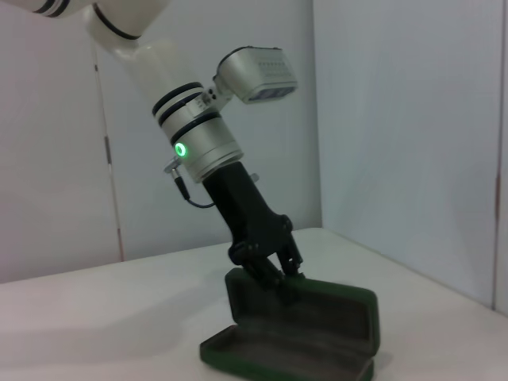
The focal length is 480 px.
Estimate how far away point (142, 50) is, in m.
0.455
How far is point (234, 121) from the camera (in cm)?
84.1
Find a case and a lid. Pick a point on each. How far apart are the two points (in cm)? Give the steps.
Case: at (321, 337), depth ≈ 46.8 cm
Lid: at (334, 315), depth ≈ 45.4 cm
Difference across the image ≈ 2.7 cm
Depth difference = 46.8 - 45.4 = 1.4 cm
Straight-line distance = √(difference across the image² + depth difference²) = √(2.7² + 1.4²) = 3.0 cm
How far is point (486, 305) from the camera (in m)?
0.555
